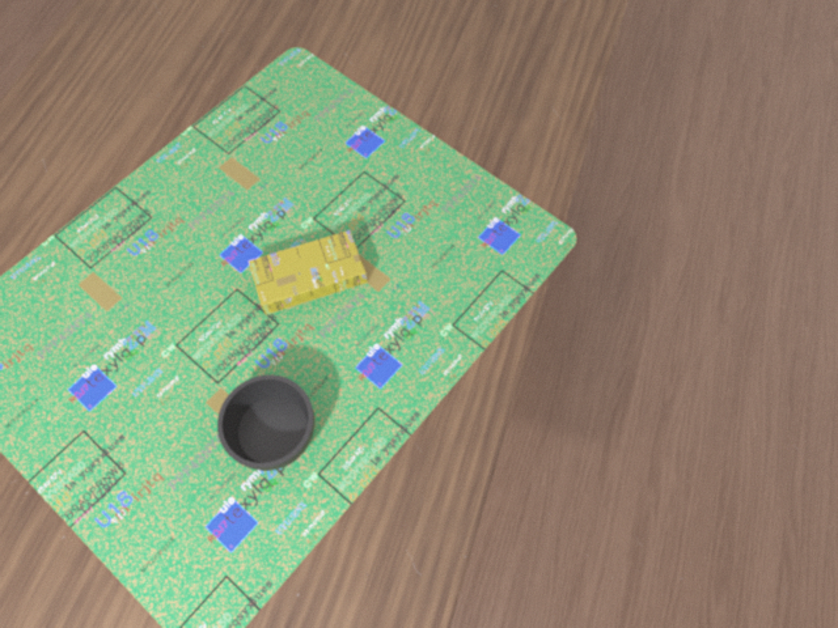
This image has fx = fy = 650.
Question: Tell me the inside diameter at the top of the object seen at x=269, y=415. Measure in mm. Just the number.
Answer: 67

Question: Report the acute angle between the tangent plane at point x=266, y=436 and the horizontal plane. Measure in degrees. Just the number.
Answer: 0

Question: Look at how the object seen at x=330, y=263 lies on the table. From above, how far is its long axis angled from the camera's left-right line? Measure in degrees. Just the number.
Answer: 20

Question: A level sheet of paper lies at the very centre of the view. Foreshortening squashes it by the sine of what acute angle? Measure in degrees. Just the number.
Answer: 65

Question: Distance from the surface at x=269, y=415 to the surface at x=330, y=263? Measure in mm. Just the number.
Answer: 143

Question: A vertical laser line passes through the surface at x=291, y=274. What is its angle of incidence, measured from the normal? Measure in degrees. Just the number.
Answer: 0

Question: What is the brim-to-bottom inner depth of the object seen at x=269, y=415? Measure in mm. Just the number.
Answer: 30

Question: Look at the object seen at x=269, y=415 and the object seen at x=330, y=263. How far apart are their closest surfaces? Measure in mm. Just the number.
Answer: 69

